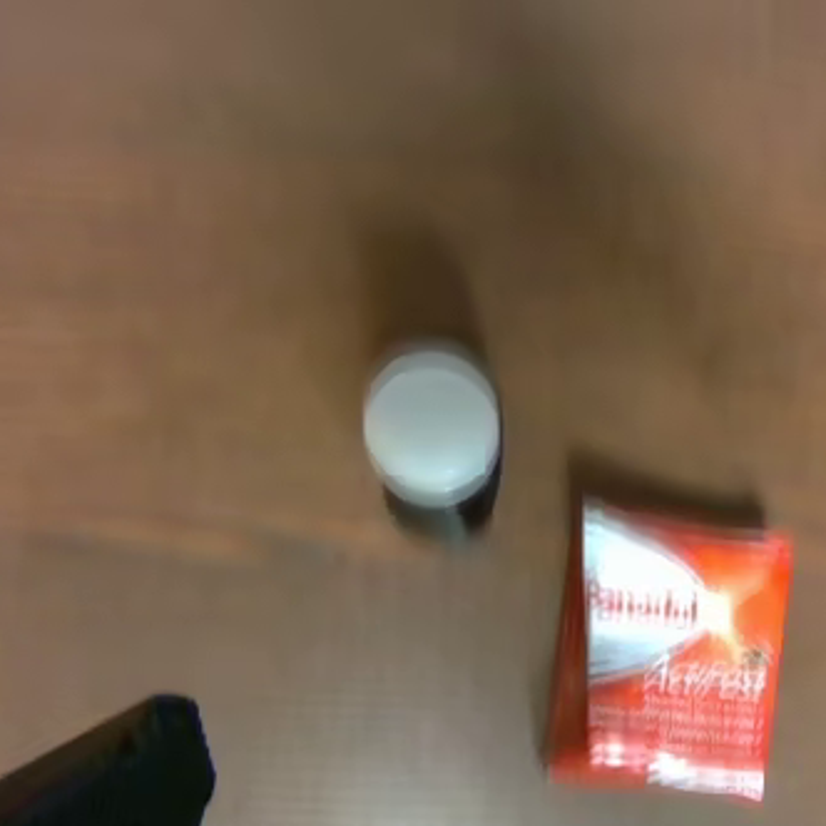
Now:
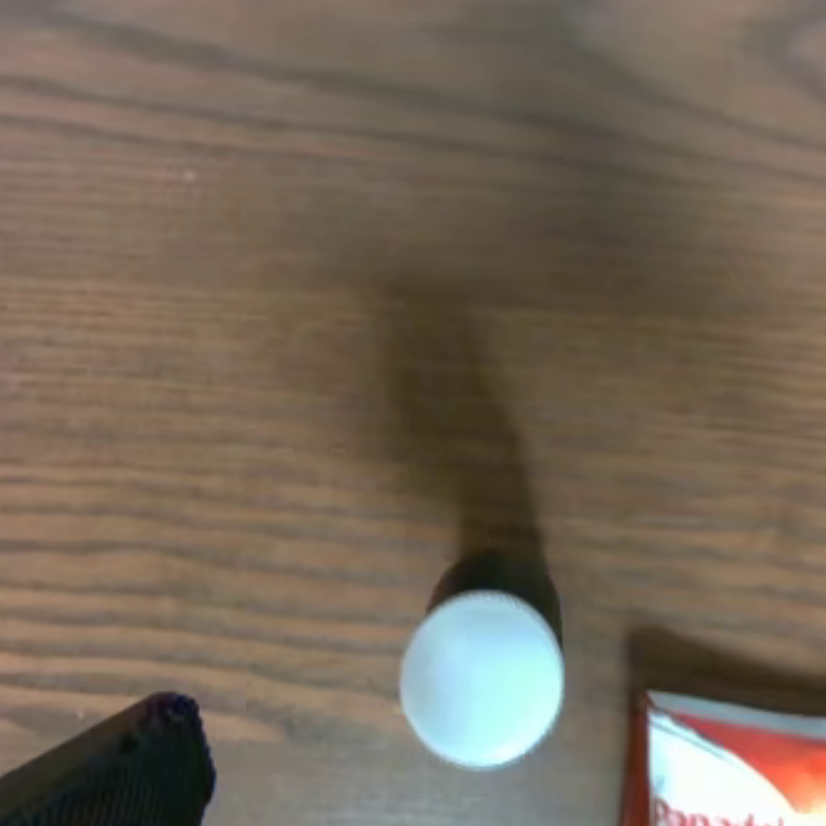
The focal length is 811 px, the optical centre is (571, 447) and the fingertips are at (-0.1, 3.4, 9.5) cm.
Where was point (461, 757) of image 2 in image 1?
[414, 482]
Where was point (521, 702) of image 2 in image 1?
[462, 439]
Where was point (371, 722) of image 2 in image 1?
[342, 541]
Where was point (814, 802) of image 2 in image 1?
[724, 583]
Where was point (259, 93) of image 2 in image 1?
out of view
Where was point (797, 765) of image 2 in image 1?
[710, 551]
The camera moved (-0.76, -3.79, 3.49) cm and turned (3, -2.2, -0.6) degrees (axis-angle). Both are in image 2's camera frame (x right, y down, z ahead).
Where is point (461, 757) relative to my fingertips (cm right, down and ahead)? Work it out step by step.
Same point in image 1: (414, 482)
Lens distortion: small
With the camera's turn undone = (414, 482) rotated by (-3, 2.2, 0.6) degrees = (445, 523)
Disparity in y = 523 - 757 = -234 px
Pixels from centre = 523 - 447 = 76 px
Depth = (focal length * move down - pixels from centre * move ahead) / disparity = (811 * (-3.79) - 76 * 3.49) / (-234) = (-3073.69 - 265.24) / (-234) = -3338.93 / (-234) = 14.3 cm
Right of the camera = (x - centre x) * depth / focal length = (461 - 571) * 14.3 / 811 = -1.9 cm
Down from the camera = (y - centre y) * depth / focal length = (757 - 447) * 14.3 / 811 = 5.5 cm
Offset = (right, down, depth) - fingertips = (-1.9, 5.5, 14.3) - (-0.1, 3.4, 9.5) = (-1.8, 2.1, 4.8) cm
Would the fingertips close on that exact spot? no
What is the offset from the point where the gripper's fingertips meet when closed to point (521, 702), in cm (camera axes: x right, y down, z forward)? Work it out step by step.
Same point in image 1: (462, 439)
Lens distortion: small
With the camera's turn undone = (462, 439) rotated by (-3, 2.2, 0.6) degrees = (493, 480)
Disparity in y = 480 - 702 = -222 px
Pixels from centre = 480 - 447 = 33 px
Depth = (focal length * move down - pixels from centre * move ahead) / disparity = (811 * (-3.79) - 33 * 3.49) / (-222) = (-3073.69 - 115.17) / (-222) = -3188.86 / (-222) = 14.4 cm
Right of the camera = (x - centre x) * depth / focal length = (521 - 571) * 14.4 / 811 = -0.9 cm
Down from the camera = (y - centre y) * depth / focal length = (702 - 447) * 14.4 / 811 = 4.5 cm
Offset = (right, down, depth) - fingertips = (-0.9, 4.5, 14.4) - (-0.1, 3.4, 9.5) = (-0.8, 1.1, 4.9) cm
Would the fingertips close on that exact spot? no
